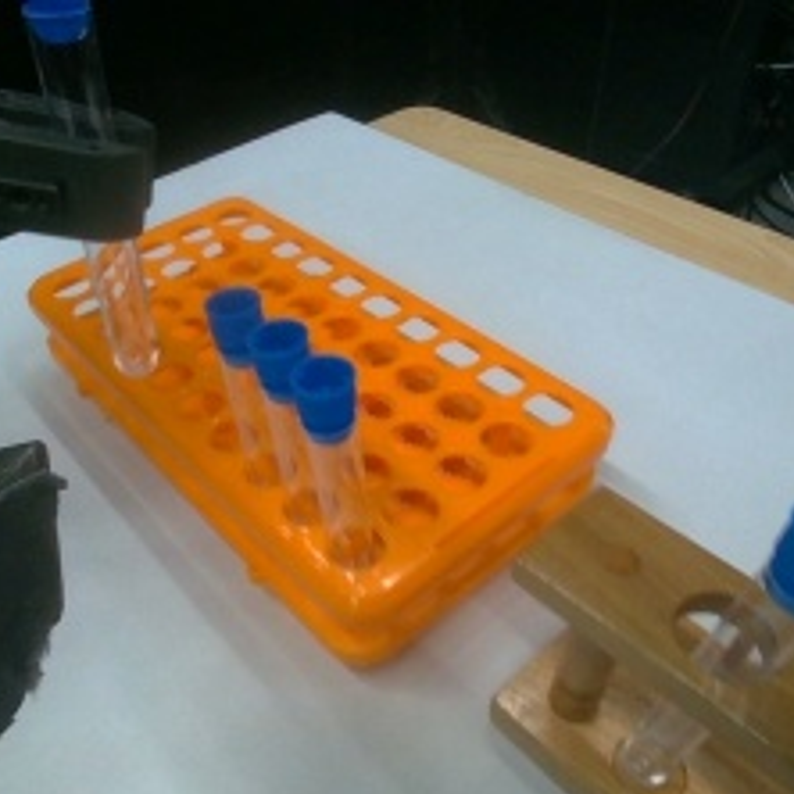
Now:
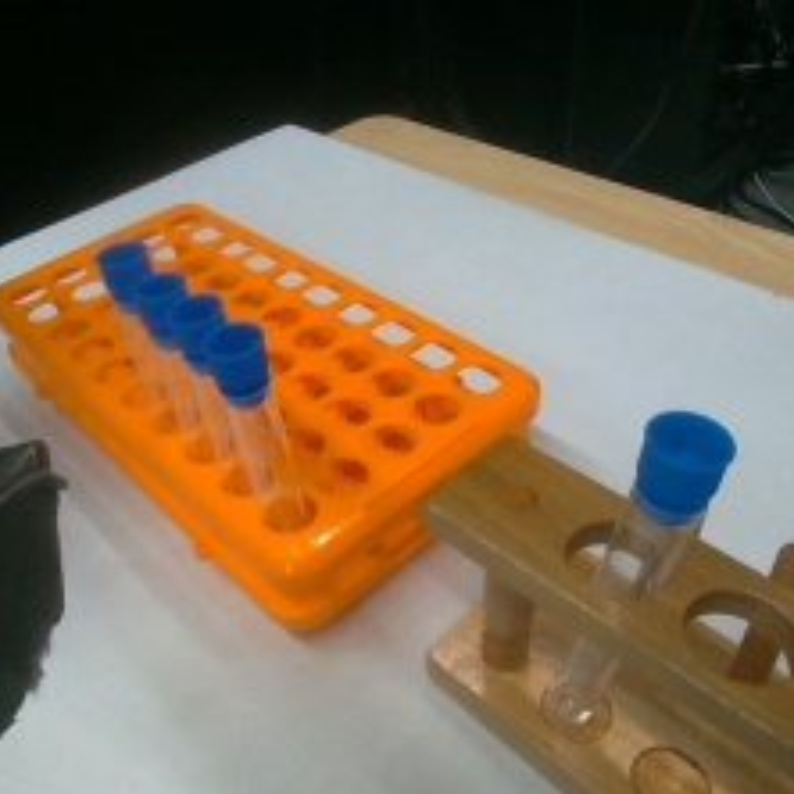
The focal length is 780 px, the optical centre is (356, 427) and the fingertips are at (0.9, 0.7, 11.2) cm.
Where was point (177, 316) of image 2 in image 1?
[258, 343]
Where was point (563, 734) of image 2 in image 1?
out of view
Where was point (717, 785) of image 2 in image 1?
out of view
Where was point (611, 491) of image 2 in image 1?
[720, 559]
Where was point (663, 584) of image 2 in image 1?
[779, 669]
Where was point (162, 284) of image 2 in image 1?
[236, 300]
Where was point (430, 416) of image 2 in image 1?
[501, 447]
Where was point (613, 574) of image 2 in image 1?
[718, 646]
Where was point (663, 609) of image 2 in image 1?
[774, 692]
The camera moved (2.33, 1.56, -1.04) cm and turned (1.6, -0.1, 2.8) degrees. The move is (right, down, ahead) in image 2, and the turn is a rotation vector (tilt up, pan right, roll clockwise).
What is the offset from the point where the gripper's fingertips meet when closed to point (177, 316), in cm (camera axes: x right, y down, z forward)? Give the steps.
Same point in image 1: (258, 343)
Lens distortion: small
Without the rotation = (258, 343) rotated by (-1.6, 0.1, -2.8) degrees = (256, 370)
Shift in x = 256 - 177 = 79 px
Pixels from centre = 256 - 356 = -100 px
Depth = (focal length * move right - pixels from centre * move ahead) / shift = (780 * 2.33 - (-100) * (-1.04)) / 79 = (1817.4 - 104) / 79 = 1713.4 / 79 = 21.7 cm
Right of the camera = (x - centre x) * depth / focal length = (177 - 356) * 21.7 / 780 = -5.0 cm
Down from the camera = (y - centre y) * depth / focal length = (316 - 427) * 21.7 / 780 = -3.1 cm
Offset = (right, down, depth) - fingertips = (-5.0, -3.1, 21.7) - (0.9, 0.7, 11.2) = (-5.9, -3.8, 10.5) cm
Between the fingers? no
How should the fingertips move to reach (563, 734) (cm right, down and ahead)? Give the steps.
Same point in image 1: out of view, so can't triangulate
Depth by eye: about 21.7 cm
Right of the camera = (x - centre x) * depth / focal length = (563 - 356) * 21.7 / 780 = 5.8 cm
Down from the camera = (y - centre y) * depth / focal length = (734 - 427) * 21.7 / 780 = 8.5 cm
Offset = (right, down, depth) - fingertips = (5.8, 8.5, 21.7) - (0.9, 0.7, 11.2) = (4.9, 7.8, 10.5) cm
Between the fingers? no
